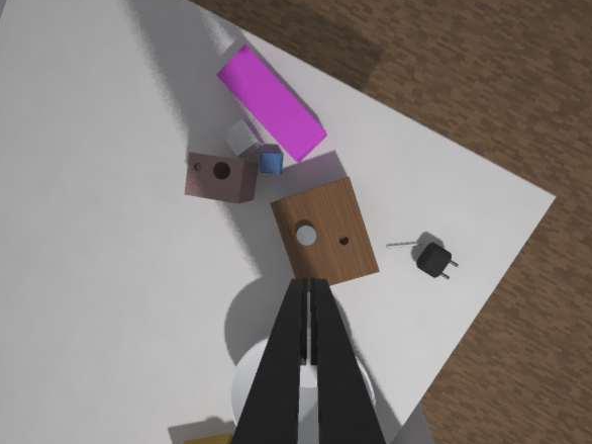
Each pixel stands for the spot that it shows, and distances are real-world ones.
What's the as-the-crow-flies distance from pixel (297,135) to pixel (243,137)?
roughly 0.066 m

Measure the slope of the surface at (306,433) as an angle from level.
roughly 57°

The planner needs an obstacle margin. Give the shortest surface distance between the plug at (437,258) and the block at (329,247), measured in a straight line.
roughly 0.051 m

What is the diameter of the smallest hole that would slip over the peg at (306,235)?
roughly 0.023 m

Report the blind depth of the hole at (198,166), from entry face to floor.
roughly 0.005 m

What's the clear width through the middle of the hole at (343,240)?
roughly 0.011 m

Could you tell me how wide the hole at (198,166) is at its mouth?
roughly 0.010 m

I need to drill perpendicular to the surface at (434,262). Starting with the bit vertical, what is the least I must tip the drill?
roughly 1°

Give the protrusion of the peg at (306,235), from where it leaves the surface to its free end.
roughly 0.009 m

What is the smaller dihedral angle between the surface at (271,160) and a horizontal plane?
roughly 0°

